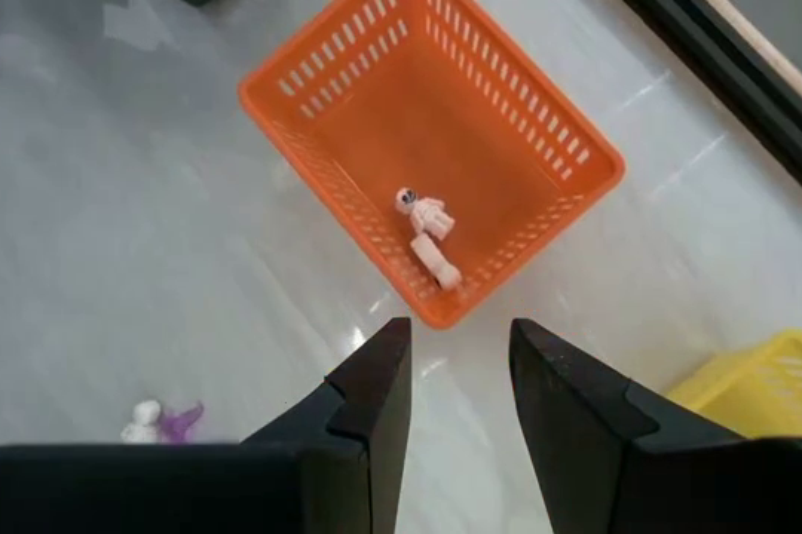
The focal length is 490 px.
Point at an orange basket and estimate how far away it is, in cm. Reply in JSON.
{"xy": [539, 110], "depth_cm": 23.5}
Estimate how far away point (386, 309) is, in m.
0.275
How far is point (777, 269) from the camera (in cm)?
25.8
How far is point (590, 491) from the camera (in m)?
0.070
